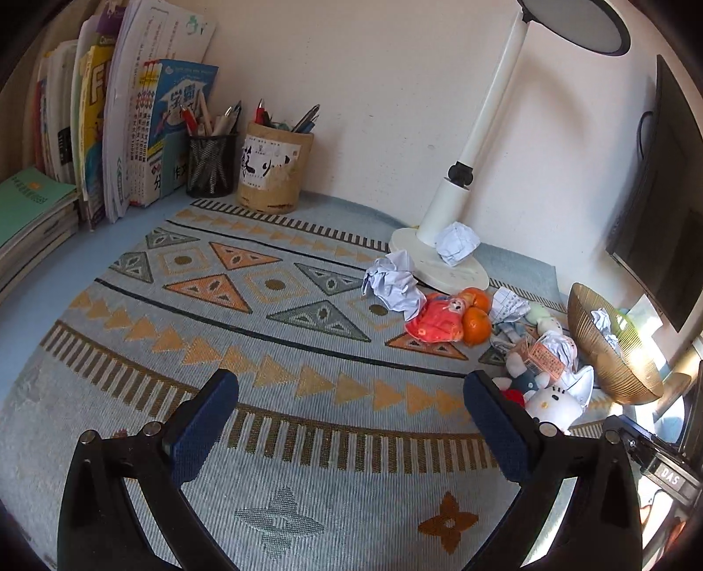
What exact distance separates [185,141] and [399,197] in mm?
362

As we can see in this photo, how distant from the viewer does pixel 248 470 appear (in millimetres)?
116

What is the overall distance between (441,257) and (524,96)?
331 mm

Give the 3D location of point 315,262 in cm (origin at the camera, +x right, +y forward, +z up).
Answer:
(-3.6, 29.1, 3.3)

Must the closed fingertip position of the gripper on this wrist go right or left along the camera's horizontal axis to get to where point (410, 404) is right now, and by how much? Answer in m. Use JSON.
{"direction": "right", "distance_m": 0.045}

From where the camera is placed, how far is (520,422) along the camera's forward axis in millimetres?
65

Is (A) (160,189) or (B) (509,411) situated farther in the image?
(A) (160,189)

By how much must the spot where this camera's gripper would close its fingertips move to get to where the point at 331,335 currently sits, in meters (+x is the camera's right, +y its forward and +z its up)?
(-0.013, 0.086, 0.001)

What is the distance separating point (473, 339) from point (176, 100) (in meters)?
0.47

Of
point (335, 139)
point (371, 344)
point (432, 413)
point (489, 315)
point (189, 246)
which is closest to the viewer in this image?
point (432, 413)

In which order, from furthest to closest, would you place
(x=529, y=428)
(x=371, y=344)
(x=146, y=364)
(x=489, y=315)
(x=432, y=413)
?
(x=489, y=315) → (x=371, y=344) → (x=432, y=413) → (x=146, y=364) → (x=529, y=428)

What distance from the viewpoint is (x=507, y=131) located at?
33.2cm

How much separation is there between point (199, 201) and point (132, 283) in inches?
7.79

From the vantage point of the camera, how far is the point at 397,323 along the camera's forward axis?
0.25 metres

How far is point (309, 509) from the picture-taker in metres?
0.11

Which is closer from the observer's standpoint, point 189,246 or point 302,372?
point 302,372

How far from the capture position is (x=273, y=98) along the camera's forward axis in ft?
1.08

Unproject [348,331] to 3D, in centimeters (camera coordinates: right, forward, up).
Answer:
(0.0, 22.4, -3.2)

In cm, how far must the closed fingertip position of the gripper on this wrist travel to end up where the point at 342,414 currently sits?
5.4

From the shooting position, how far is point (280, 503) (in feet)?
0.35

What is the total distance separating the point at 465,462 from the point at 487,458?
2.2 cm

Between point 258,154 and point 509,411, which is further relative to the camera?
point 258,154

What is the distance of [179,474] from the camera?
0.05 meters

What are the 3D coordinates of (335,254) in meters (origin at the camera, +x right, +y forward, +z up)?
(-0.015, 0.317, 0.046)

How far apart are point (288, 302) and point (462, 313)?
0.532ft

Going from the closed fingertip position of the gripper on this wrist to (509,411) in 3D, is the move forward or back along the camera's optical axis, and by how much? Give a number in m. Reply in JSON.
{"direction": "back", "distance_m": 0.059}

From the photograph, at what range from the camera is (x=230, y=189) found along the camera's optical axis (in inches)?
14.79
